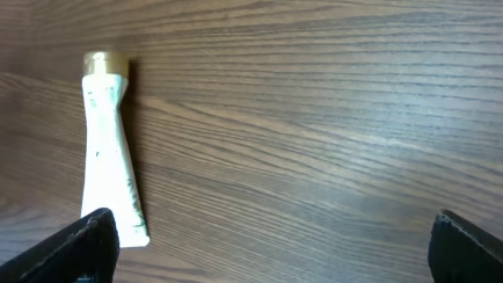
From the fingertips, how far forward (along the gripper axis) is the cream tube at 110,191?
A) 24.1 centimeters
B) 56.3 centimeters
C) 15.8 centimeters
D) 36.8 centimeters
A)
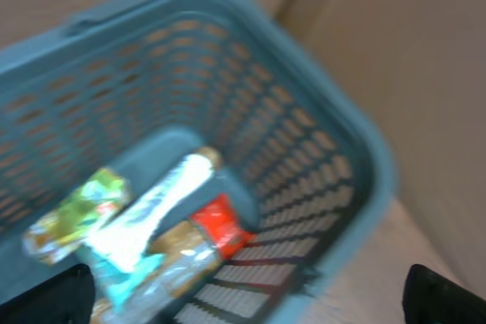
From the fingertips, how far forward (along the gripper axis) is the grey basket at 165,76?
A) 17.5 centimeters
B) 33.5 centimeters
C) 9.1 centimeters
B)
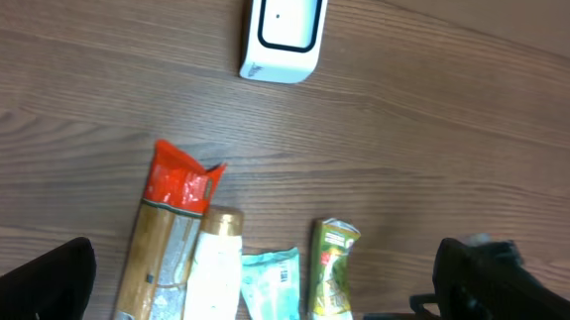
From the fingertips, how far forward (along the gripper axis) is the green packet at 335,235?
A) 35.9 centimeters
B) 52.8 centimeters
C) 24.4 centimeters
C)
